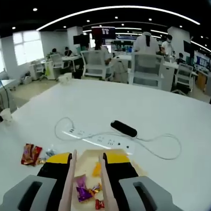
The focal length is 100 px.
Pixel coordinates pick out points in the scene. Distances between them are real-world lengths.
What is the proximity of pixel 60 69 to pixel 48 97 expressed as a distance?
132.14 inches

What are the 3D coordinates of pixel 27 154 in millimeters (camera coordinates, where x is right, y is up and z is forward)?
(-257, -172, 244)

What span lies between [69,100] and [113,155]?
22.75 inches

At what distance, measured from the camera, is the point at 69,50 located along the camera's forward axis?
15.102 feet

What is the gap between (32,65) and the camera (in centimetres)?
329.3

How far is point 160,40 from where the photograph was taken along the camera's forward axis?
4442 millimetres

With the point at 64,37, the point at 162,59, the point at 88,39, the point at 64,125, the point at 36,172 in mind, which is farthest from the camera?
the point at 64,37

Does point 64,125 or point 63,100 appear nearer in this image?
point 64,125

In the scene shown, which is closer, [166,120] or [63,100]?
[166,120]

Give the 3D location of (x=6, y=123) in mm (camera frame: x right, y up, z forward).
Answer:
(-587, -114, 391)

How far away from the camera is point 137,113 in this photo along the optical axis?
0.497 metres

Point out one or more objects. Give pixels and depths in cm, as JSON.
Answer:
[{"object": "shallow pale oval container", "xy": [88, 163], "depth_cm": 27.5}, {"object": "flat red snack packet", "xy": [28, 154], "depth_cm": 24.7}, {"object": "round white table", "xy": [164, 126], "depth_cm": 41.7}, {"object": "white power strip", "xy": [101, 139], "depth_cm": 36.8}]

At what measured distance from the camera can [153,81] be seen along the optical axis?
54.46 inches

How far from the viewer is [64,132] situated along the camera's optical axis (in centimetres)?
39.0

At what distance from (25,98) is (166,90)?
12.649ft

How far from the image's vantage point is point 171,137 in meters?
0.357

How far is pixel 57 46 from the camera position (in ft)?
15.650

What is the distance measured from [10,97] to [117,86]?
7.528ft
